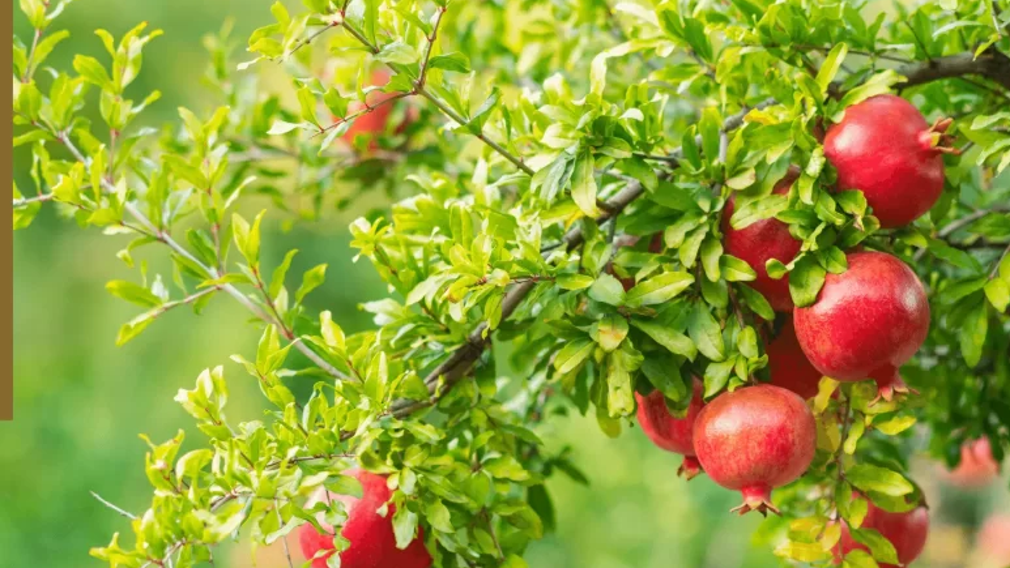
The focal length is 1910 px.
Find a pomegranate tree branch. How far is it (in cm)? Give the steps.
Position in the image: (521, 287)
Endpoints: (393, 415), (768, 101)
Size in pixels = √((768 − 393)² + (415 − 101)²) = 489 px
Actual size ≈ 32.6 cm
Distance = focal length × actual size / size in pixels = 1910 × 32.6 / 489 = 127.3 cm
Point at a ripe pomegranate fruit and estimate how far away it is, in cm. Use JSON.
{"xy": [369, 551], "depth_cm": 124.3}
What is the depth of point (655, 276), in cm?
122.6
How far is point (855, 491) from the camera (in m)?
1.291
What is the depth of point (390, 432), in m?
1.227
